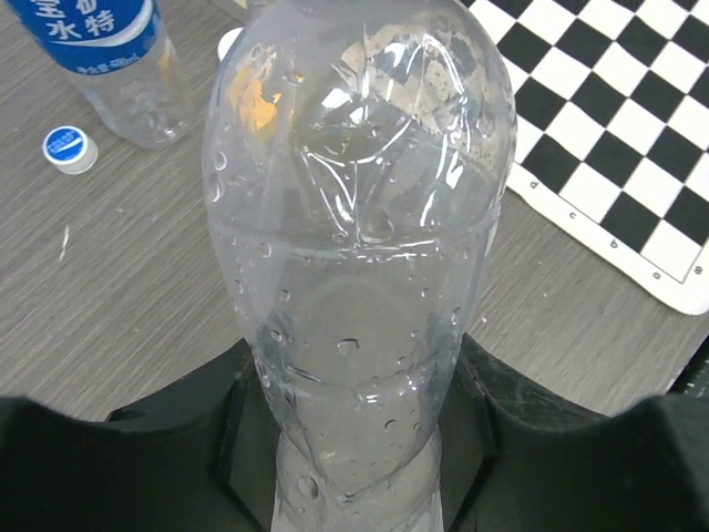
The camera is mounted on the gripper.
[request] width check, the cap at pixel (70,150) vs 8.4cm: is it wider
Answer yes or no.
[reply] no
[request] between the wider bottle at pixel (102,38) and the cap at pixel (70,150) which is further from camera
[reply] It would be the cap.
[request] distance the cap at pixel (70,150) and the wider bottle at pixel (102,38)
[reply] It's about 126mm.
